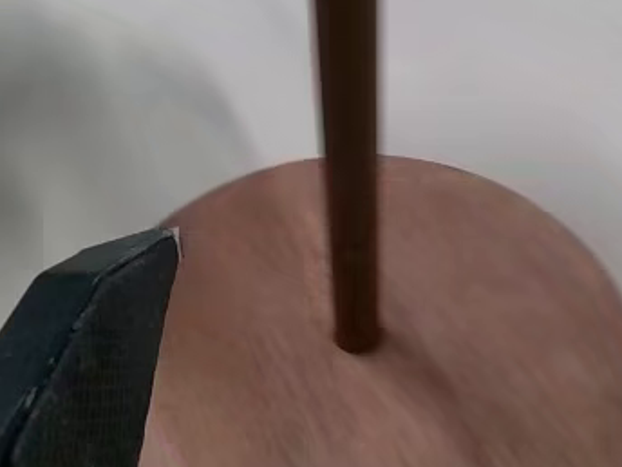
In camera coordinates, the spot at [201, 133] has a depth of 10.3 in.
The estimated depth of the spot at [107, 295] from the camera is 3.0 in.
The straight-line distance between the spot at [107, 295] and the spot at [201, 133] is 7.5 in.
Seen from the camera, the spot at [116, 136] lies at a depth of 10.3 in.
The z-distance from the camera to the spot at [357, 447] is 6.5 in.
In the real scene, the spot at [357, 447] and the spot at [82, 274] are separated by 4.1 in, point to point.
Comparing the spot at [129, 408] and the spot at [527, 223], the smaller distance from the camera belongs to the spot at [129, 408].
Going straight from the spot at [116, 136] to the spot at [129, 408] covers 7.7 in.
